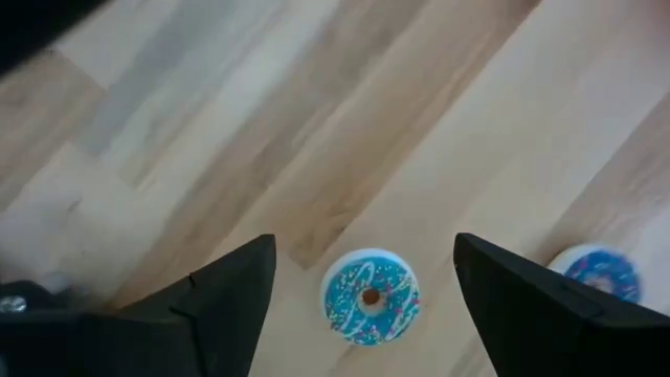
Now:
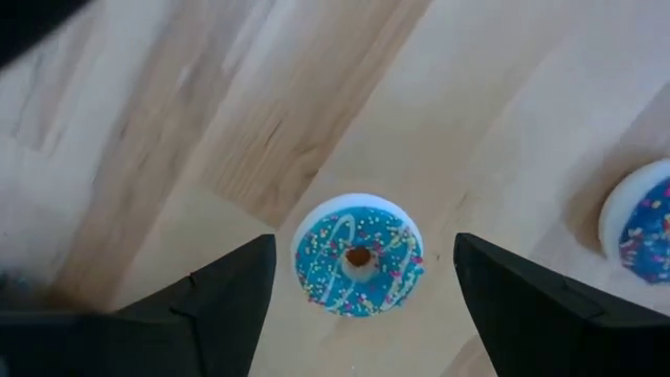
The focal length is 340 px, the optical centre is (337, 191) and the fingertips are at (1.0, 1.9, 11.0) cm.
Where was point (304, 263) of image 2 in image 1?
[332, 296]
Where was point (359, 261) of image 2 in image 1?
[370, 301]
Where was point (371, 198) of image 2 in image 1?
[385, 252]
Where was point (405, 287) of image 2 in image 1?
[405, 322]
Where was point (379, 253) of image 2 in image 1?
[388, 294]
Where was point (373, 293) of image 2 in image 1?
[381, 325]
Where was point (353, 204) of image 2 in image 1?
[372, 255]
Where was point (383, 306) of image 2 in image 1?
[387, 336]
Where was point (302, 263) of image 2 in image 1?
[331, 296]
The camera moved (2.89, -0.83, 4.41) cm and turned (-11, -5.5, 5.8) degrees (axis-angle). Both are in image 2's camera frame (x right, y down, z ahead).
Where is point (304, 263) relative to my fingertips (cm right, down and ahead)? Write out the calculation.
Same point in image 1: (332, 296)
Lens distortion: small
Without the rotation = (332, 296) rotated by (11, 5.5, -5.8) degrees = (371, 226)
Shift in x = 371 - 304 = 67 px
Pixels from centre = 371 - 337 = 34 px
Depth = (focal length · move right - pixels from centre · move ahead) / shift = (340 · 2.89 - 34 · 4.41) / 67 = (982.6 - 149.94) / 67 = 832.66 / 67 = 12.4 cm
Right of the camera = (x - centre x) · depth / focal length = (304 - 337) · 12.4 / 340 = -1.2 cm
Down from the camera = (y - centre y) · depth / focal length = (263 - 191) · 12.4 / 340 = 2.6 cm
From the fingertips = (right, down, depth) - fingertips = (-1.2, 2.6, 12.4) - (1.0, 1.9, 11.0) = (-2.2, 0.7, 1.4) cm
If I closed now, would that point be between the fingertips? maybe
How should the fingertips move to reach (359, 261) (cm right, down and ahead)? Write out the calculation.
Same point in image 1: (370, 301)
Lens distortion: small
Without the rotation = (370, 301) rotated by (11, 5.5, -5.8) degrees = (409, 228)
Shift in x = 409 - 359 = 50 px
Pixels from centre = 409 - 337 = 72 px
Depth = (focal length · move right - pixels from centre · move ahead) / shift = (340 · 2.89 - 72 · 4.41) / 50 = (982.6 - 317.52) / 50 = 665.08 / 50 = 13.3 cm
Right of the camera = (x - centre x) · depth / focal length = (359 - 337) · 13.3 / 340 = 0.9 cm
Down from the camera = (y - centre y) · depth / focal length = (261 - 191) · 13.3 / 340 = 2.7 cm
From the fingertips = (right, down, depth) - fingertips = (0.9, 2.7, 13.3) - (1.0, 1.9, 11.0) = (-0.1, 0.8, 2.3) cm
If I closed now, would that point be between the fingertips? no
